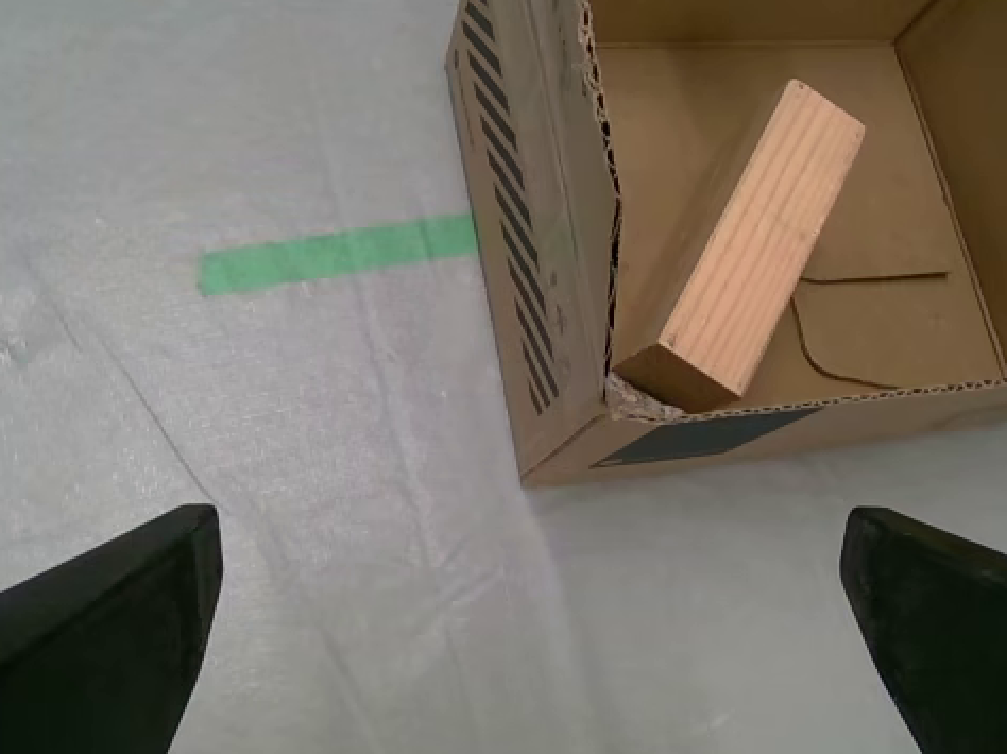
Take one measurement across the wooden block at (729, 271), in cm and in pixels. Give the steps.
Actual size: about 12.8 cm
Edge pixels: (667, 402), (815, 92)
Size in pixels = sqrt((815 - 667)^2 + (402 - 92)^2) = 344 px
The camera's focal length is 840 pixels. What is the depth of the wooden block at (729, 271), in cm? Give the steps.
Distance from the camera = focal length * actual size / size in pixels = 840 * 12.8 / 344 = 31.3 cm
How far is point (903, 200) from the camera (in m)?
0.382
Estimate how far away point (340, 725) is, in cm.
28.8
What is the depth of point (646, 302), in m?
0.324
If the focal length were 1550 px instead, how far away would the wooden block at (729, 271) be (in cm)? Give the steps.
Distance from the camera = focal length * actual size / size in pixels = 1550 * 12.8 / 344 = 57.7 cm
